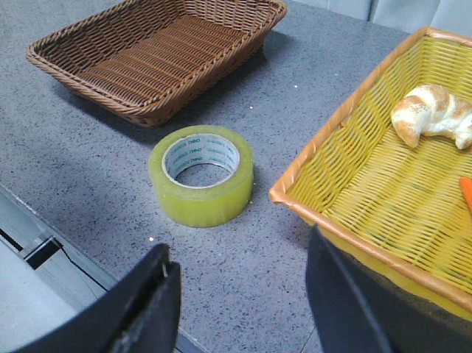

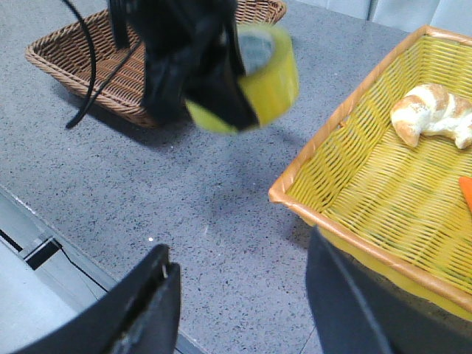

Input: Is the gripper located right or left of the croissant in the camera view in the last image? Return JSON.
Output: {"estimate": "left"}
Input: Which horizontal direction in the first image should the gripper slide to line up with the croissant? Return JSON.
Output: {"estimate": "right"}
